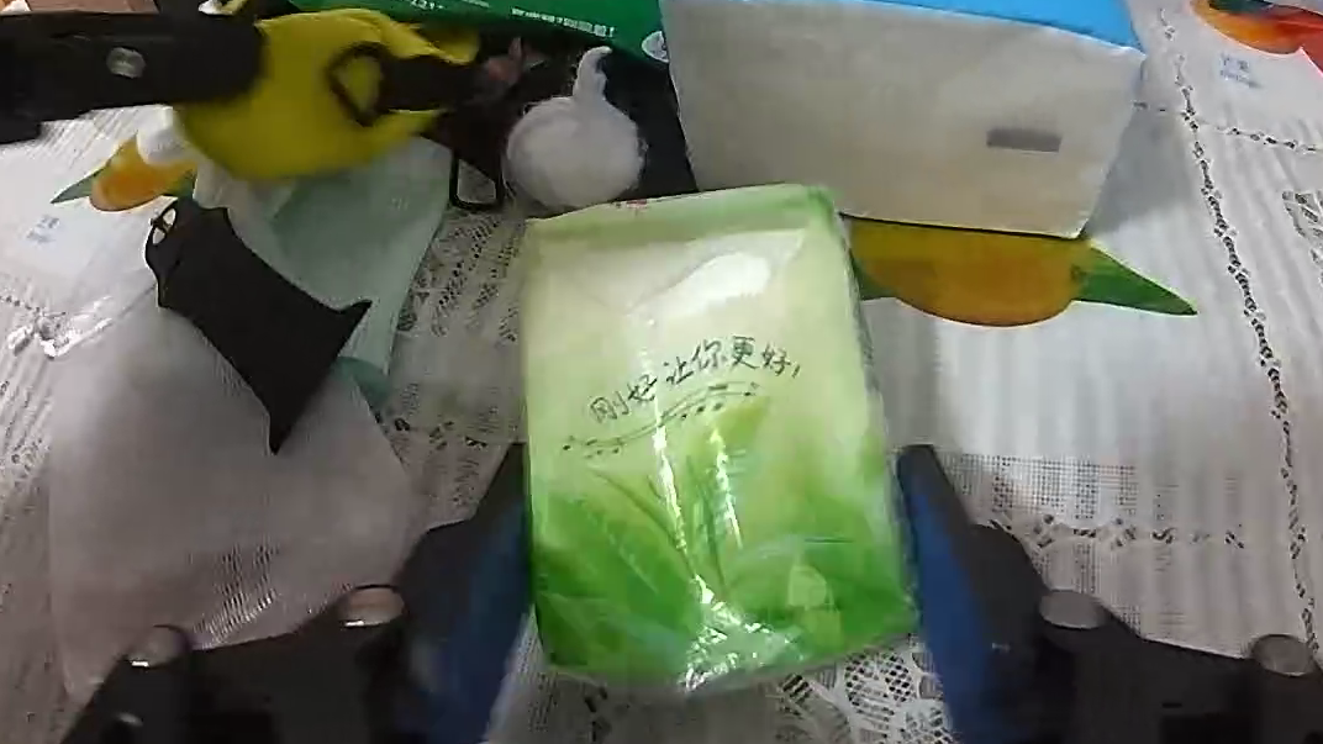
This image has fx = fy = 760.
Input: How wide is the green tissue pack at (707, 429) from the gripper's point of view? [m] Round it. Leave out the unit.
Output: 0.05
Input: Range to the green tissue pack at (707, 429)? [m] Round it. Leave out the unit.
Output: 0.10
